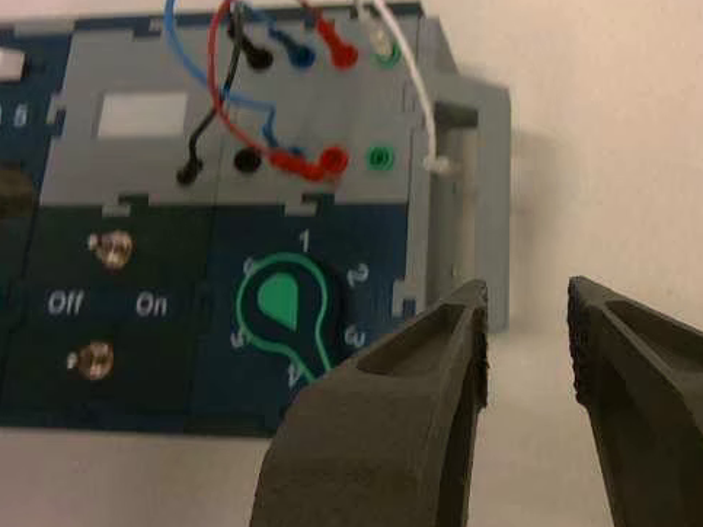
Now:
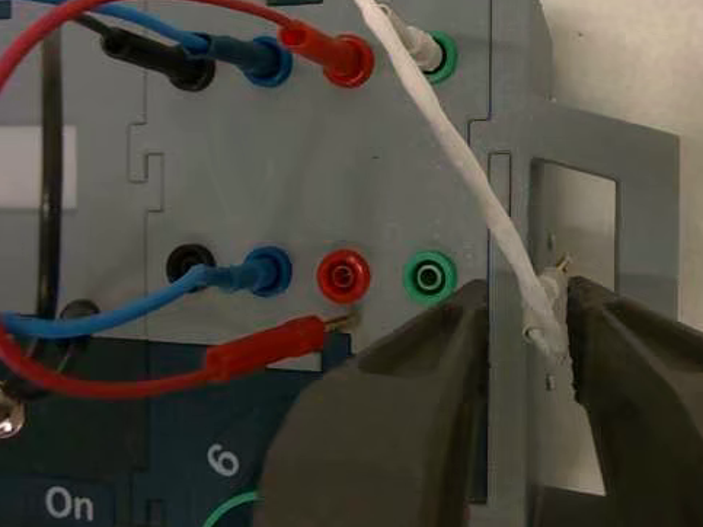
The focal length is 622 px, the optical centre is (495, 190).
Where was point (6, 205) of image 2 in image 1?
[139, 135]
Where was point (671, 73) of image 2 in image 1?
[532, 98]
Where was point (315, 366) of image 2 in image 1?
[312, 212]
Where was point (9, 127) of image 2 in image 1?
[146, 94]
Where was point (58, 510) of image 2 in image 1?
[143, 309]
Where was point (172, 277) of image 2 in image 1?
[236, 166]
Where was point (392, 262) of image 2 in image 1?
[360, 152]
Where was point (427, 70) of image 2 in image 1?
[385, 59]
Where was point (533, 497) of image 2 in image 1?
[431, 285]
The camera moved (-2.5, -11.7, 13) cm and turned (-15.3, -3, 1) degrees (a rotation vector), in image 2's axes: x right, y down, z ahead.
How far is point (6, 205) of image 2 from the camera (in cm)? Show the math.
Same point in image 1: (139, 135)
Lens distortion: small
Without the rotation = (139, 135) rotated by (15.3, 3, -1) degrees = (159, -30)
Disparity in y = -30 − 205 = -235 px
Pixels from centre = -30 − 190 = -220 px
Depth = (focal length × move down − pixels from centre × move ahead) / disparity = (622 × (-11.7) − (-220) × 13) / (-235) = (-7277.4 − (-2860)) / (-235) = -4417.4 / (-235) = 18.8 cm
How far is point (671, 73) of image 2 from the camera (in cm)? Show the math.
Same point in image 1: (532, 98)
Lens distortion: small
Without the rotation = (532, 98) rotated by (15.3, 3, -1) degrees = (566, -85)
Disparity in y = -85 − 73 = -158 px
Pixels from centre = -85 − 190 = -275 px
Depth = (focal length × move down − pixels from centre × move ahead) / disparity = (622 × (-11.7) − (-275) × 13) / (-158) = (-7277.4 − (-3575)) / (-158) = -3702.4 / (-158) = 23.4 cm
